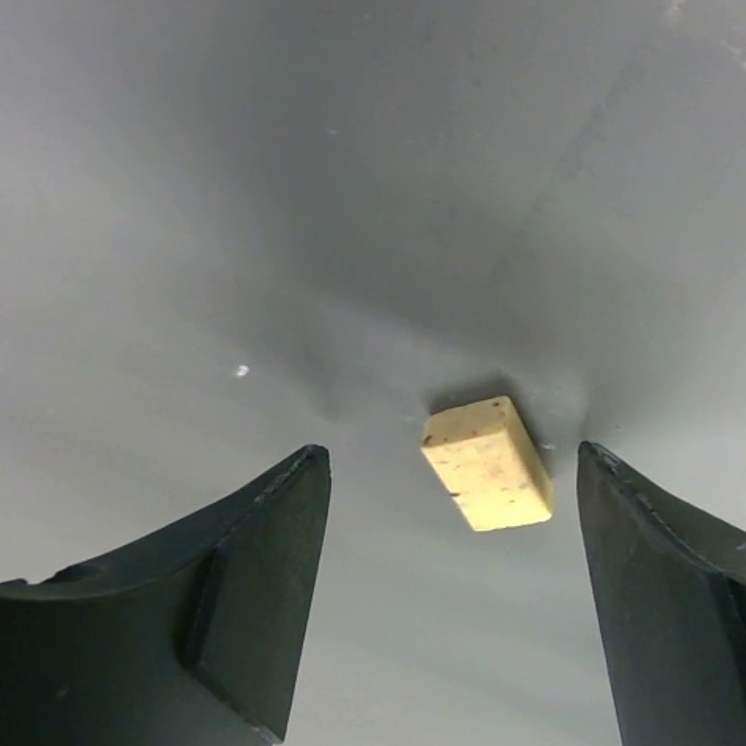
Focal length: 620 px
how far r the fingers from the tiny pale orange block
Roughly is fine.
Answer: 0.01 m
